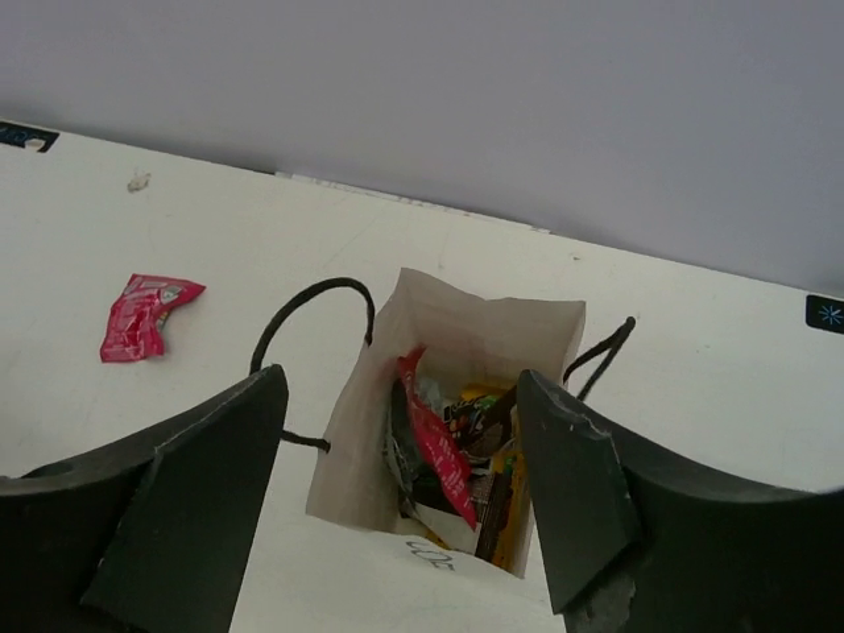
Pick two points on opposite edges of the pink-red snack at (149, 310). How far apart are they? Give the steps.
Actual size ≈ 9.6 cm
Opposite edges: (117, 361), (169, 279)
Apparent size = sqrt((169 - 117)^2 + (361 - 279)^2) = 97 px
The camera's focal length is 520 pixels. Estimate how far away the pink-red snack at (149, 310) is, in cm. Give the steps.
Depth = focal length * actual size / apparent size = 520 * 9.6 / 97 = 51.5 cm
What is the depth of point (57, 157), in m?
0.646
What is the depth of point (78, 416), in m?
0.489
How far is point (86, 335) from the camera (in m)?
0.527
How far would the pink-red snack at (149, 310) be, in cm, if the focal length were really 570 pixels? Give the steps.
Depth = focal length * actual size / apparent size = 570 * 9.6 / 97 = 56.4 cm
